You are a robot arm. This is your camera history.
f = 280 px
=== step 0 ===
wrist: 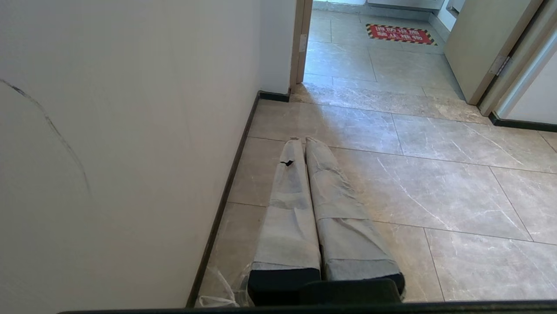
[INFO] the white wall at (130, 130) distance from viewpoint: 44.1 centimetres
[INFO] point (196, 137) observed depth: 73.2 centimetres
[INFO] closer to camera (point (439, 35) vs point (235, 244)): point (235, 244)
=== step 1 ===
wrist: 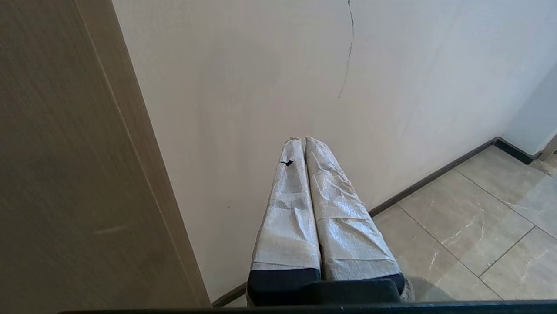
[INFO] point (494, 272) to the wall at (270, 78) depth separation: 53.5 centimetres
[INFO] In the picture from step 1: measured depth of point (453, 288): 92.4 centimetres
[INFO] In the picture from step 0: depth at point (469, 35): 189.6 centimetres
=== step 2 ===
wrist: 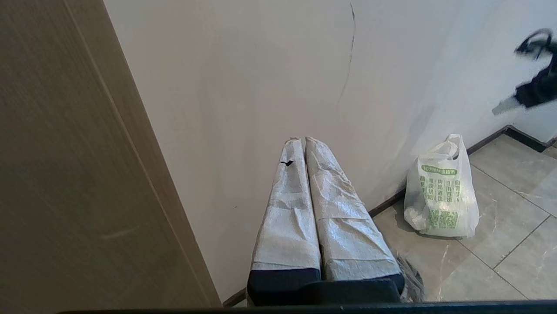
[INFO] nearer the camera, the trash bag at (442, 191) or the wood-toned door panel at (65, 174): the wood-toned door panel
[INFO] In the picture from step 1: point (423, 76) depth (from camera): 68.6 centimetres
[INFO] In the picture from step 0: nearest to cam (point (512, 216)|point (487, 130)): point (512, 216)
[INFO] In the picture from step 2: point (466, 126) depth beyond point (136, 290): 79.1 centimetres
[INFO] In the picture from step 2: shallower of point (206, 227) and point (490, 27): point (206, 227)
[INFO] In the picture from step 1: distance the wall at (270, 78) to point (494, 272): 105.8 centimetres
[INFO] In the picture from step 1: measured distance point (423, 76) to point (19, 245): 76.9 centimetres
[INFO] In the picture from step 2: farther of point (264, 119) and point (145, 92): point (264, 119)
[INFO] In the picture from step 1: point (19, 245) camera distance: 19.0 centimetres
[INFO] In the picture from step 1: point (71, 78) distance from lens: 15.3 centimetres
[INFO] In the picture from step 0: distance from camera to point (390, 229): 106.8 centimetres
